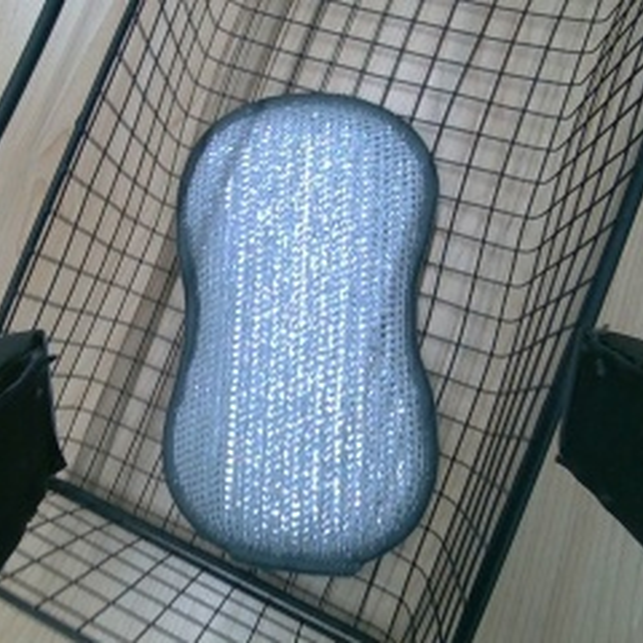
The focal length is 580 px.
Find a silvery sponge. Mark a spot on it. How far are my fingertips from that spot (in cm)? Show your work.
Where the fingertips would meet: pixel (293, 360), depth ≈ 11.4 cm
Silvery sponge: pixel (301, 328), depth ≈ 20.5 cm
Forward = object depth - fingertip depth = 20.5 - 11.4 = 9.1 cm
Right of the fingertips ≈ 1.1 cm
Down from the fingertips ≈ -0.5 cm
Total distance = √(forward² + right² + down²) = √(9.1² + 1.1² + (-0.5)²) = 9.2 cm
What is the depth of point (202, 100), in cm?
24.7
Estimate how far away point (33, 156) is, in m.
0.264
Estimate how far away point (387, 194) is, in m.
0.209
